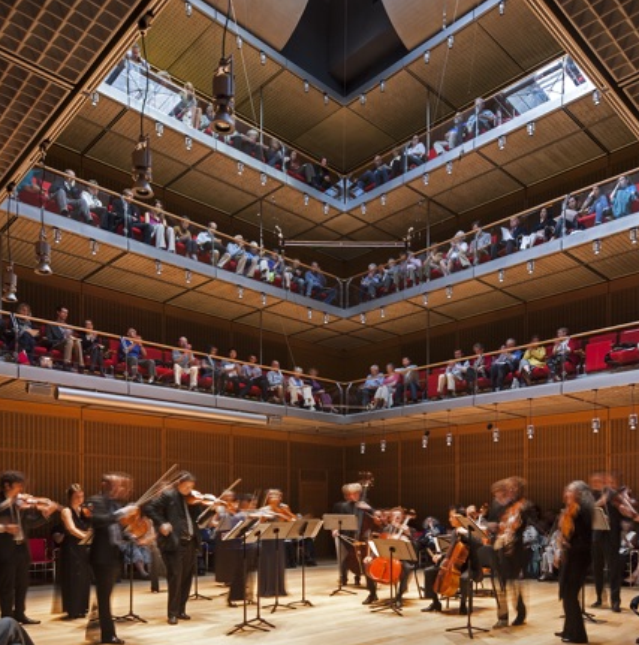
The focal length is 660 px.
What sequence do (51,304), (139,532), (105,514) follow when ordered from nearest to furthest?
(105,514) → (139,532) → (51,304)

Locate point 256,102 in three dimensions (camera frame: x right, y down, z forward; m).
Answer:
(-1.59, -5.59, 17.20)

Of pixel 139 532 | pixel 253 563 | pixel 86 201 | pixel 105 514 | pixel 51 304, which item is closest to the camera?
pixel 105 514

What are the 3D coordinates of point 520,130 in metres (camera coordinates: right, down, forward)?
(4.27, -4.06, 14.06)

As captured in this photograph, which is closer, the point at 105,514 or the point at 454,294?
the point at 105,514

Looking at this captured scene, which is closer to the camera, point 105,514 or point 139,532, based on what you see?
point 105,514

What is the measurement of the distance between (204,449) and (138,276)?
4.40 meters

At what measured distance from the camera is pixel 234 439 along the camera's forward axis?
16523mm

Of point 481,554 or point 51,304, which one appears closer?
point 481,554

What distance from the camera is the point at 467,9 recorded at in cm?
1437

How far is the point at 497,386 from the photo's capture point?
522 inches

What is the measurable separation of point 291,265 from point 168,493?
352 inches

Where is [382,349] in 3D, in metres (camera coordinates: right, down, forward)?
(1.90, 0.82, 19.81)

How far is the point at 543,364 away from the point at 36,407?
10181 millimetres

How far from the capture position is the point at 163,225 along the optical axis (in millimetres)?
13930

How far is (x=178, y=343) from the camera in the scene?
1682 centimetres

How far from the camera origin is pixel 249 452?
16755 mm

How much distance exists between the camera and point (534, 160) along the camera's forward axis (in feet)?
50.9

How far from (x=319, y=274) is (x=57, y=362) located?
7.20 meters

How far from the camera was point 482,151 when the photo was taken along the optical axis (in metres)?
14.8

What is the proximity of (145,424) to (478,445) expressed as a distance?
8038 millimetres

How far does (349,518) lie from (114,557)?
3951 mm

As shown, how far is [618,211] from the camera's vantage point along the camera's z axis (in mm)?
12109
